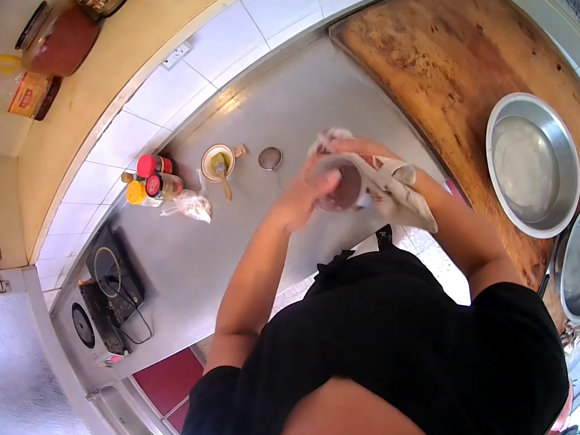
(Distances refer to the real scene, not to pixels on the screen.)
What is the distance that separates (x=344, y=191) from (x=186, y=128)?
23.08 inches

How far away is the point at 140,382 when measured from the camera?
3.159 feet

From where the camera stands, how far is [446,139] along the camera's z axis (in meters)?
0.543

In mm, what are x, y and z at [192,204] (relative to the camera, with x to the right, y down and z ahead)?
(-287, -39, 715)

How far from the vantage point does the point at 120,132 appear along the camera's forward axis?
27.51 inches

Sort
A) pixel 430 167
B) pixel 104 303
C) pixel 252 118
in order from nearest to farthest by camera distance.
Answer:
1. pixel 430 167
2. pixel 252 118
3. pixel 104 303

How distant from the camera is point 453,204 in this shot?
0.312m

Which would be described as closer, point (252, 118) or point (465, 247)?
point (465, 247)

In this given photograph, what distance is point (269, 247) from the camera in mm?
375

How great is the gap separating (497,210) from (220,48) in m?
0.848

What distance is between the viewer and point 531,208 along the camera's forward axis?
434 millimetres

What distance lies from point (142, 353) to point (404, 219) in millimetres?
1097

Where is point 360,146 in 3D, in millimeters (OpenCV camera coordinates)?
(101, -103, 349)

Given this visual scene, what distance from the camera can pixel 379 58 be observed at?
1.926ft

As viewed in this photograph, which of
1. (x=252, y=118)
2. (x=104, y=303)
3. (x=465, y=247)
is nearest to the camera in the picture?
(x=465, y=247)

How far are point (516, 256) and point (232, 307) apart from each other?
73.3 centimetres

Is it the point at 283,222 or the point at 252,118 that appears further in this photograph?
the point at 252,118

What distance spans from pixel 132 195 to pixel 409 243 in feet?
4.402

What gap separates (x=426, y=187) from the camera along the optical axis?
0.336m

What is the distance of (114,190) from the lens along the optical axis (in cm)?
77.0

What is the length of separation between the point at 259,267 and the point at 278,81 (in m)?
0.580

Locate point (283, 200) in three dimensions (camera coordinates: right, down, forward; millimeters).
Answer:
(-9, -24, 356)
